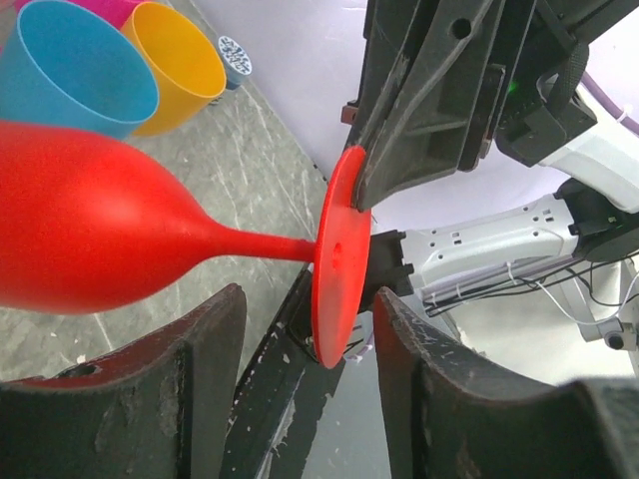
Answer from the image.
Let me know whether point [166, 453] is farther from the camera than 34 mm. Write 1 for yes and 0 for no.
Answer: 1
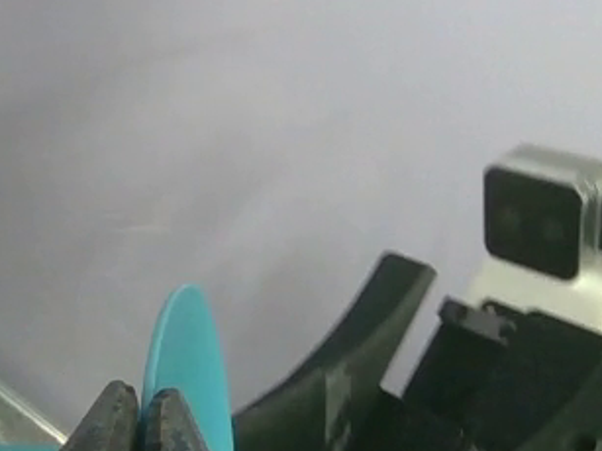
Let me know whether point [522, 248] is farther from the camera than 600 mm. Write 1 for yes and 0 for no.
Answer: 0
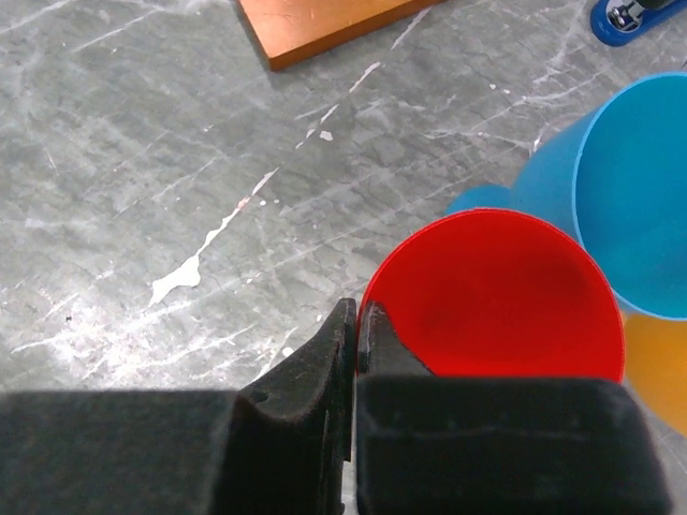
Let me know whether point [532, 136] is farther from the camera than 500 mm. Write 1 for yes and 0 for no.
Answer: 0
